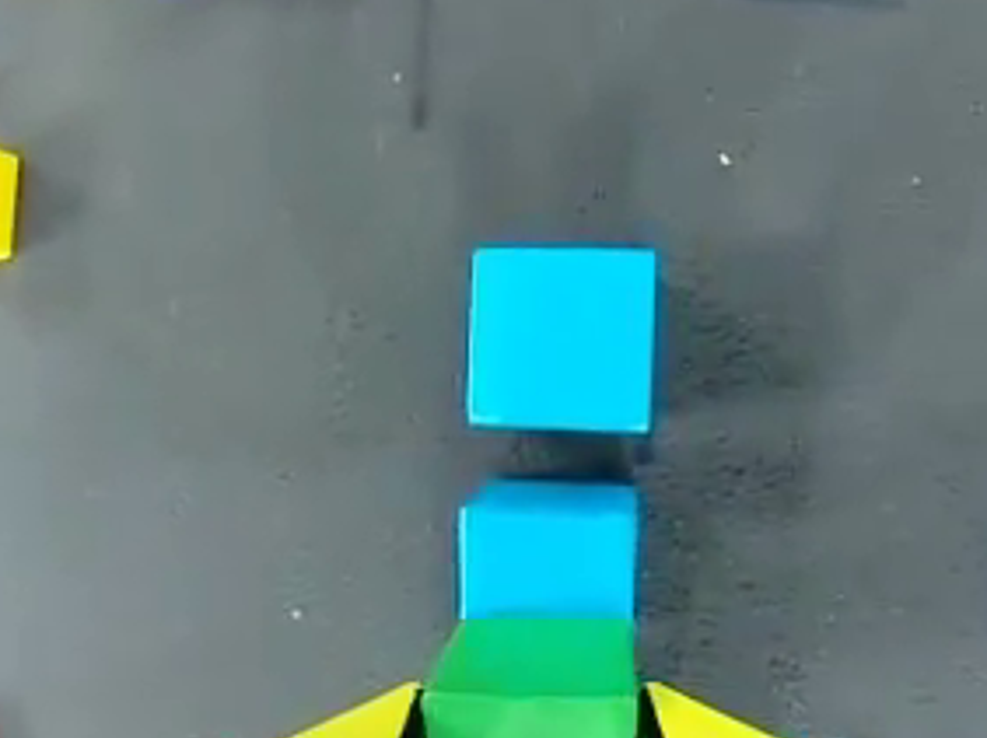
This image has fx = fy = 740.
1. Tell me how wide the blue cube at pixel column 561, row 313 is. Report lengths in centimetres. Just the number.
3.0
2. From this vantage point, how far off is the blue cube at pixel column 561, row 313 in centimetres? Just the number.
11.9
